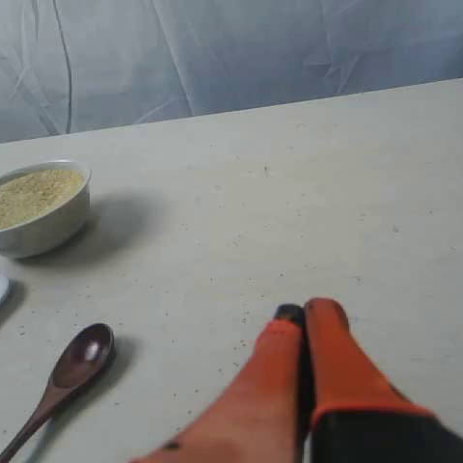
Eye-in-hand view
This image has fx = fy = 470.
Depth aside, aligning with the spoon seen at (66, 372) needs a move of 6 inches to the left and 6 inches down.
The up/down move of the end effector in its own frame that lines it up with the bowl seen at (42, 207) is 3 inches down.
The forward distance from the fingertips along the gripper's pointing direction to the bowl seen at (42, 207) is 13 inches.
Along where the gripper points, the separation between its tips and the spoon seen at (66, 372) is 7 inches.
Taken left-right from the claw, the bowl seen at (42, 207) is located 10 inches to the left.
